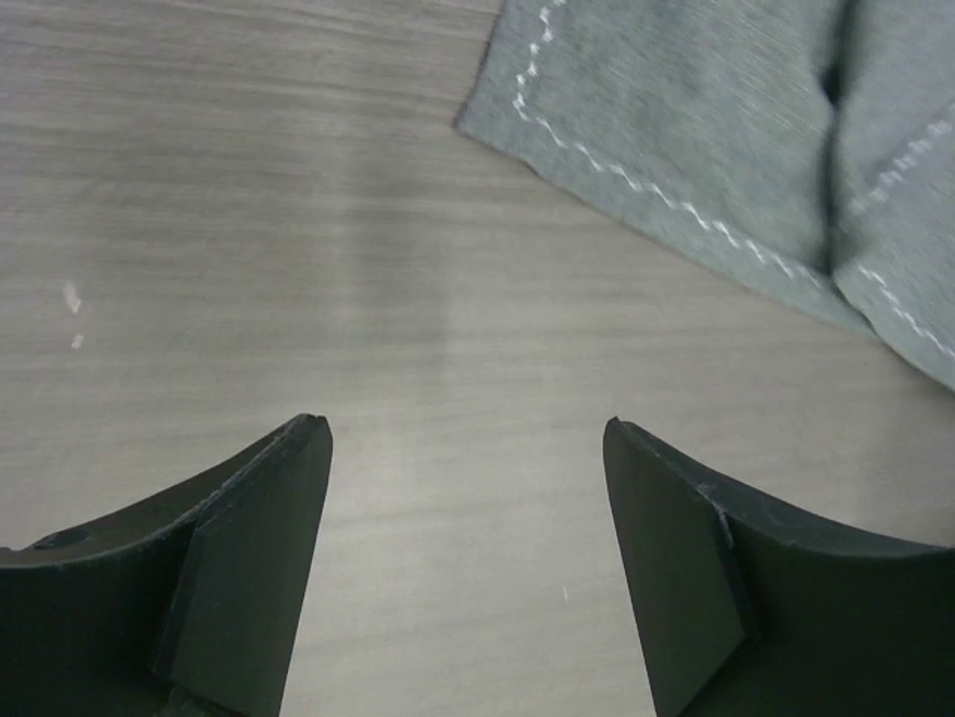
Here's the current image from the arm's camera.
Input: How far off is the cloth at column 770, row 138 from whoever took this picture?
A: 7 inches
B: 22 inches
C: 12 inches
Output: C
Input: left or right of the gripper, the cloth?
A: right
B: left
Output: A
